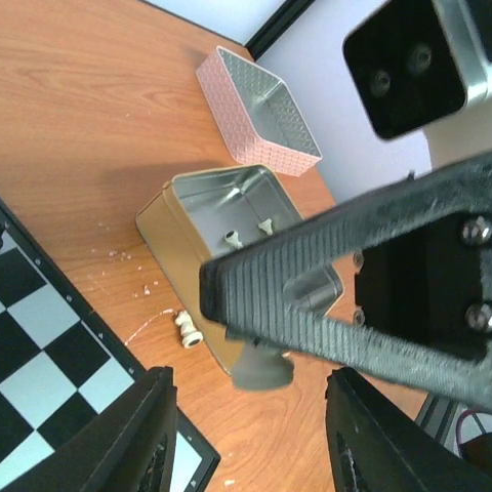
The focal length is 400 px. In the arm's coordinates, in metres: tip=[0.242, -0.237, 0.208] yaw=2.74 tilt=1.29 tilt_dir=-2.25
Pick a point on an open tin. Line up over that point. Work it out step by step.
Open tin: at (166, 241)
Spot straight below the gripper: (252, 393)
Gap right in the image ~ 0.055 m, ignoring height (the point only appears left of the landing spot because of the viewpoint)
Gap up in the image ~ 0.200 m
Image right, in the arm's axes = (cos(yaw), sin(yaw)) = (cos(2.74), sin(2.74)) = (-0.920, 0.391)
Image up, in the arm's axes = (-sin(yaw), cos(yaw)) = (-0.391, -0.920)
Move = gap right * image right + gap up * image up = 0.055 * (-0.920, 0.391) + 0.200 * (-0.391, -0.920) = (-0.129, -0.162) m
Goal = tip + move = (0.242, -0.237) + (-0.129, -0.162) = (0.113, -0.399) m
Length of the move = sqrt((-0.129)**2 + (-0.162)**2) = 0.207 m
Lined up already (within 0.02 m)? 0.207 >= 0.02, so no
